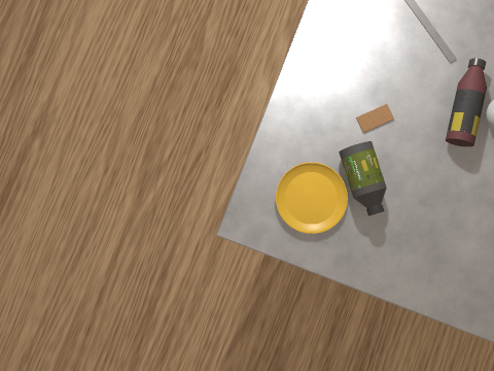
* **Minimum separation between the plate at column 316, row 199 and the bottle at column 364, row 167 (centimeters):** 0.9
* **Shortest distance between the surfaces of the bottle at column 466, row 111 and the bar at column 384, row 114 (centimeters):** 9.9
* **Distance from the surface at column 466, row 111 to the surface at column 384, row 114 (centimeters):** 14.7
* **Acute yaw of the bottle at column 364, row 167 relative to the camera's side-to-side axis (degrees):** 74
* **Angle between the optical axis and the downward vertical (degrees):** 7
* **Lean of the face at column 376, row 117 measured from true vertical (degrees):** 90
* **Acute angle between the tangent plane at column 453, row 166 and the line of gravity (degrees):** 90
